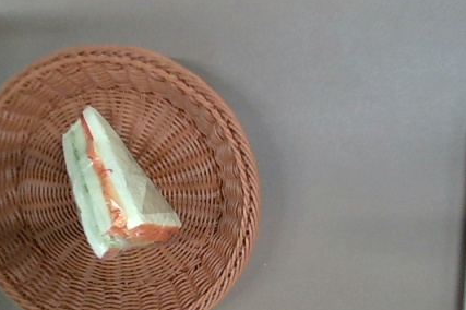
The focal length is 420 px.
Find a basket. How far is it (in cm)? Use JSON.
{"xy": [10, 234], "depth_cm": 44.6}
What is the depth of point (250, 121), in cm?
44.8
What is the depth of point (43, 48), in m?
0.442
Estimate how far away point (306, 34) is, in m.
0.433
